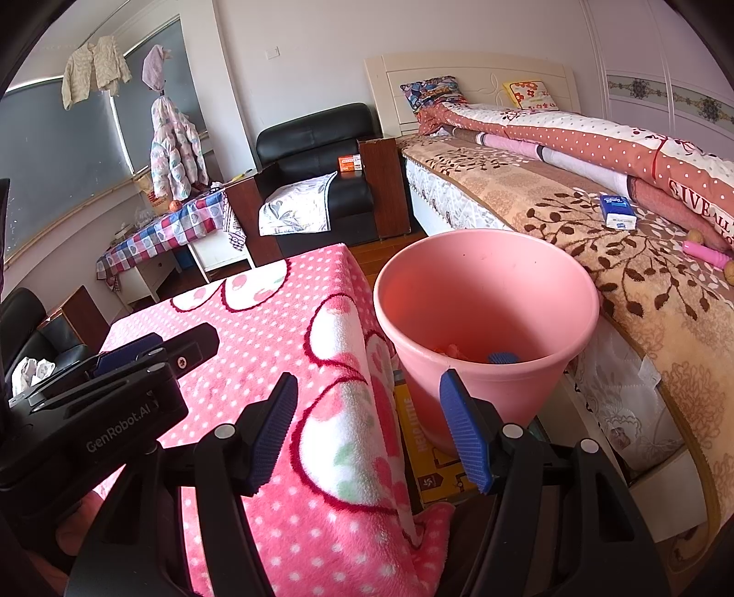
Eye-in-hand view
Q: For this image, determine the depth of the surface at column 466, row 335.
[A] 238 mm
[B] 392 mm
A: [B] 392 mm
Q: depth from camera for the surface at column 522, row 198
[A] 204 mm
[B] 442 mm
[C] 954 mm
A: [B] 442 mm
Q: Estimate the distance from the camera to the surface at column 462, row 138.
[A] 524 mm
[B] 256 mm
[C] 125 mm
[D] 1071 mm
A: [D] 1071 mm
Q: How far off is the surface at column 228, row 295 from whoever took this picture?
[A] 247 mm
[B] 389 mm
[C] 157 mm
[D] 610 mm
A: [B] 389 mm
